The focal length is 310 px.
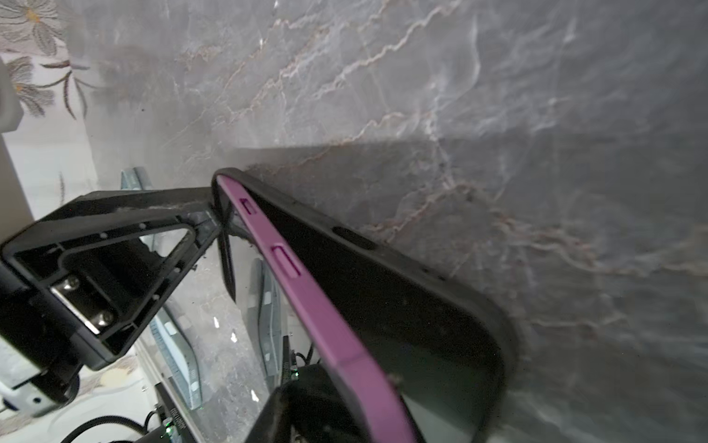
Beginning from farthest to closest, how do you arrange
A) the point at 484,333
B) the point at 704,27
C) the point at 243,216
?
the point at 243,216, the point at 484,333, the point at 704,27

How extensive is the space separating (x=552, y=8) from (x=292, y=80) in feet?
0.28

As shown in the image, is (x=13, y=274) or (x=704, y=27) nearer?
(x=704, y=27)

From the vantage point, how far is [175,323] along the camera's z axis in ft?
1.11

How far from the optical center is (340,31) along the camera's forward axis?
0.10 metres

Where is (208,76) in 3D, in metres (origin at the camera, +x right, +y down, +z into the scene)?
(-0.078, -0.072, 0.164)

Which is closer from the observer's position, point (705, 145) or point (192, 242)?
point (705, 145)

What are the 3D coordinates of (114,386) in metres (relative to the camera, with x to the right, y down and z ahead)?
(-0.505, 0.326, 0.630)

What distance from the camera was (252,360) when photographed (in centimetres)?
20.5

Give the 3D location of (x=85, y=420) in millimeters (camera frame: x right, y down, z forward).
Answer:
(-542, 375, 599)

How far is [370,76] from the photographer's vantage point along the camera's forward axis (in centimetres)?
9.5

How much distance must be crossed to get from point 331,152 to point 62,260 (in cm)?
12.5

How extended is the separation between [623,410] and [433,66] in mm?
83

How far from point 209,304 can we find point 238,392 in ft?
0.22

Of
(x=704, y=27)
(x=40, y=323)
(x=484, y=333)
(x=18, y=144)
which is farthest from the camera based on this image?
(x=18, y=144)

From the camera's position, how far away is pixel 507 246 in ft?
0.26

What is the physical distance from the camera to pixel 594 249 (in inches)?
2.65

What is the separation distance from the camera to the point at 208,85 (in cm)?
16.6

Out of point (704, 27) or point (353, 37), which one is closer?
point (704, 27)

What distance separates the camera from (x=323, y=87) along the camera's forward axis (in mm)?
108

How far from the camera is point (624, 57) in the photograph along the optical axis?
5.8 centimetres

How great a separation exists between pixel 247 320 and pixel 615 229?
173 mm
